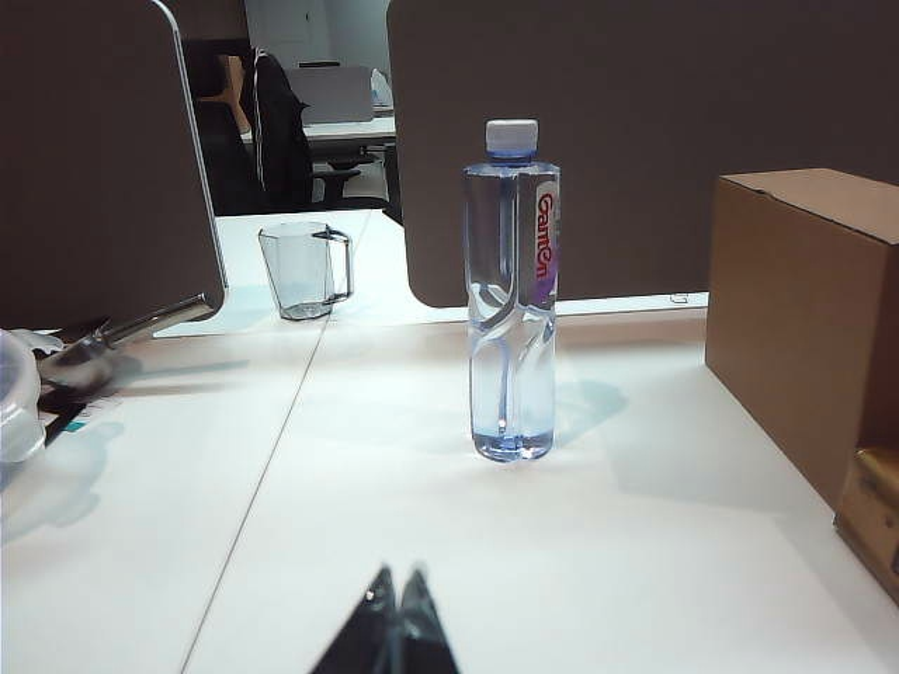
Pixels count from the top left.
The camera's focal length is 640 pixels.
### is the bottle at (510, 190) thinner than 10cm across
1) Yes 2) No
1

